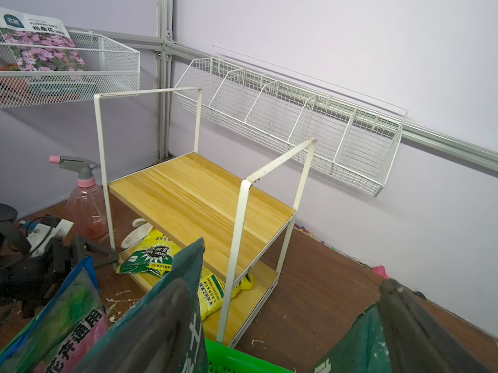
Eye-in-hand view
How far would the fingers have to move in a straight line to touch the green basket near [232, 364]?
about 323 millimetres

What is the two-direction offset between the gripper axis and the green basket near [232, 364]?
left by 70 millimetres, down by 294 millimetres

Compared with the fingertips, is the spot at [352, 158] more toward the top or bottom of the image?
top

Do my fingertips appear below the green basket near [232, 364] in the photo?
no

